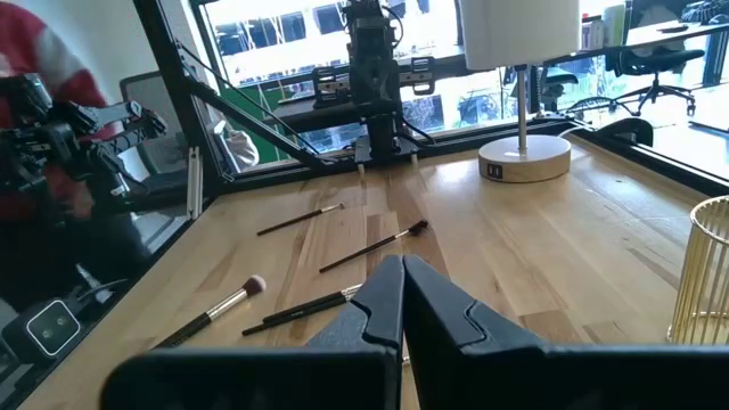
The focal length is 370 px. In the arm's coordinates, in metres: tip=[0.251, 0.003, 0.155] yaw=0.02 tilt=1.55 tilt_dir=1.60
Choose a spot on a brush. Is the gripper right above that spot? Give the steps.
Brush: pixel (416, 229)
Going straight down, the gripper lands: below the picture
Offset right in the picture ≈ 0.016 m
Offset up in the picture ≈ 0.341 m
Picture right, in the arm's axes = (cos(yaw), sin(yaw)) = (cos(0.02), sin(0.02)) = (1.000, 0.020)
Picture up, in the arm's axes = (-sin(yaw), cos(yaw)) = (-0.020, 1.000)
Move = offset right × picture right + offset up × picture up = 0.016 × (1.000, 0.020) + 0.341 × (-0.020, 1.000) = (0.009, 0.341) m
Goal = tip + move = (0.251, 0.003) + (0.009, 0.341) = (0.260, 0.344) m
Distance to move = √(0.009² + 0.341²) = 0.341 m
Lined up (within 0.02 m)? 0.341 ≥ 0.02, so no
